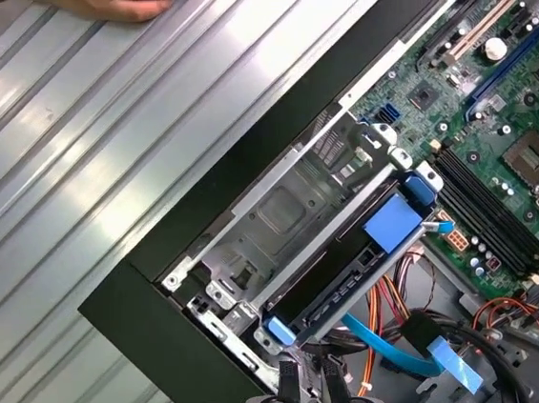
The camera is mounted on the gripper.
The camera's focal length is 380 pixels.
Prompt: If a level laser beam moves upward across the image from its bottom, which of the disk or the cage does it cross first?
Response: The disk.

Prompt: If you swept your eyes up from the bottom edge of the picture, which of the disk or the cage would you come to first?
Response: The disk.

